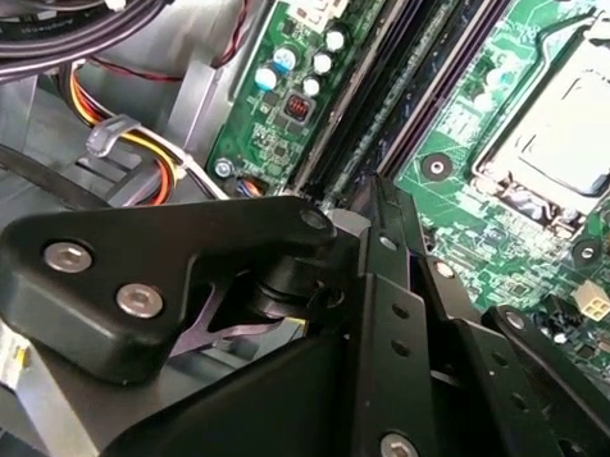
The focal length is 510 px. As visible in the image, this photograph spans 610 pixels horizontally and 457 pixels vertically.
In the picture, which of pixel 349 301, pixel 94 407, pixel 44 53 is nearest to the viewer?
pixel 94 407

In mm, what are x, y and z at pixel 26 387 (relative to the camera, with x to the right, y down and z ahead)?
(-40, 23, 75)

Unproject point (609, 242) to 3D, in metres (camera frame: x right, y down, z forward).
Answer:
(0.127, 0.006, 0.202)

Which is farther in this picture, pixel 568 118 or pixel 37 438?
pixel 568 118

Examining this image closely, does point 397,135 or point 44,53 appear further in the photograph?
point 397,135

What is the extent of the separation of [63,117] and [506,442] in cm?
19.1

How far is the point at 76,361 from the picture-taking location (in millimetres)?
71

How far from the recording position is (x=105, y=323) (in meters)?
0.068

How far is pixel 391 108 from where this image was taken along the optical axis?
0.609 ft

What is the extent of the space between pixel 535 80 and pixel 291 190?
0.324 feet

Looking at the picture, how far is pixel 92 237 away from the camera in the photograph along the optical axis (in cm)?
8.1

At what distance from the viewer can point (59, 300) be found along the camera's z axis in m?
0.069

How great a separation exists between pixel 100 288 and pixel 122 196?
0.109m

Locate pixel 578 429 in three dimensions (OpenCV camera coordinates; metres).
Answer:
(0.053, 0.039, 0.092)

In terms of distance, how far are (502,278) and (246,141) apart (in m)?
0.125

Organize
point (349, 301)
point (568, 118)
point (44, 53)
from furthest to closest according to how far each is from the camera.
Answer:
point (568, 118)
point (44, 53)
point (349, 301)

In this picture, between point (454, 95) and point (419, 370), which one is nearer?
point (419, 370)

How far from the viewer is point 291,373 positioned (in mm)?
77

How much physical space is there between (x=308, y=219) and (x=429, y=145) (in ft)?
0.320

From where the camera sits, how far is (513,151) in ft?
0.611

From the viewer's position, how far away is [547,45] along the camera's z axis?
0.553 ft

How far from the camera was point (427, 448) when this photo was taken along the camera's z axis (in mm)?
64
